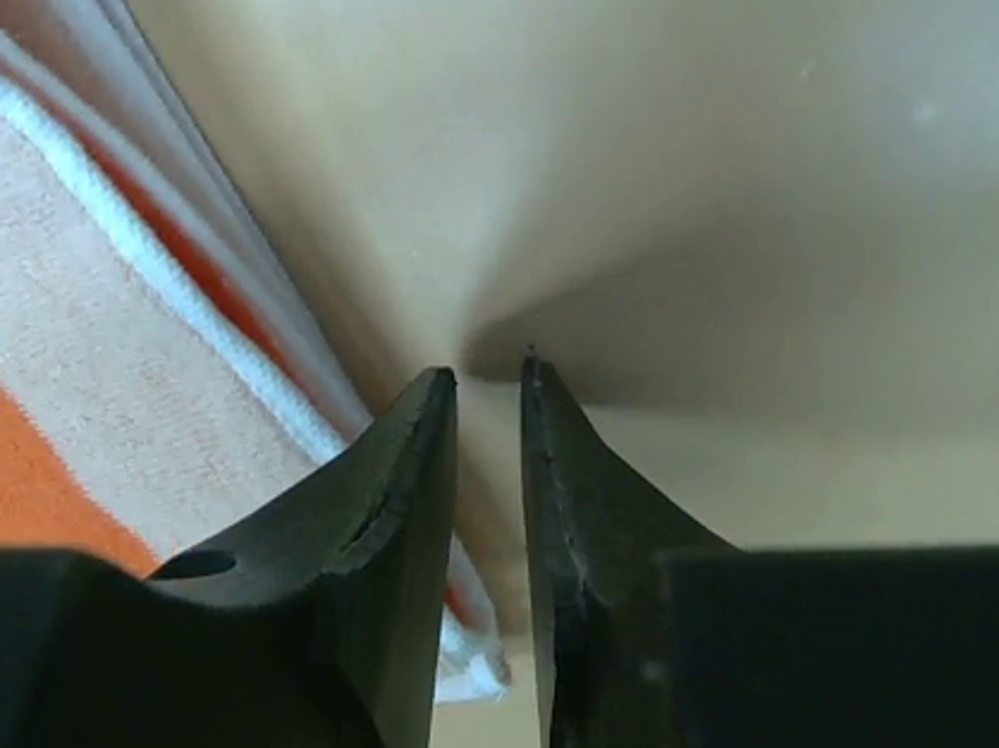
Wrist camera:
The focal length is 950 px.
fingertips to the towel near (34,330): 76mm.
